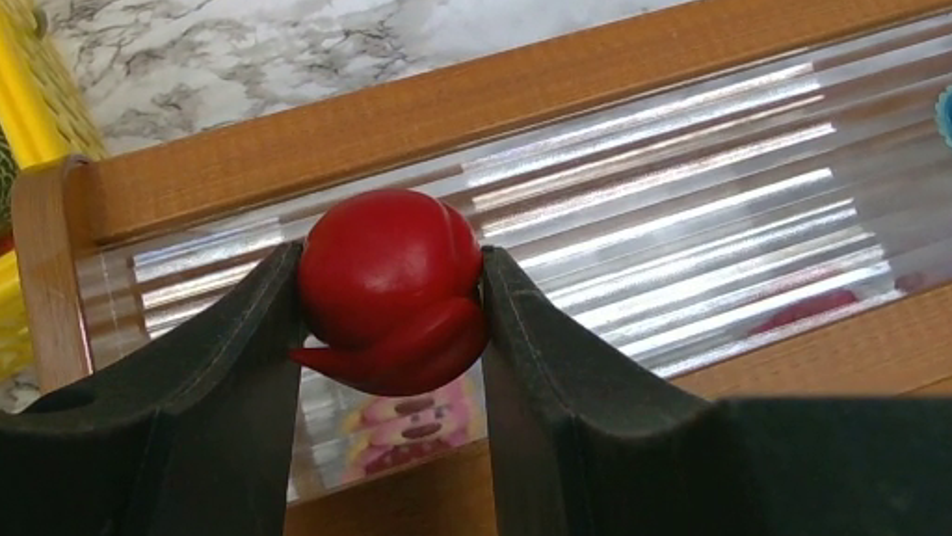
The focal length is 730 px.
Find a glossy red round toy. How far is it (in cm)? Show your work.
Location: (383, 283)
Edge pixels: (389, 190), (389, 395)
Size in pixels = 395 - 190 = 205 px
Physical size ~ 3.5 cm
Depth = focal length * physical size / size in pixels = 730 * 3.5 / 205 = 12.5 cm
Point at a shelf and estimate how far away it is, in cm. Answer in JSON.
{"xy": [569, 79], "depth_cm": 17.9}
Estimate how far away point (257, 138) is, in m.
0.172
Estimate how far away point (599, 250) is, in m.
0.183
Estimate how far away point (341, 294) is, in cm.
12.1
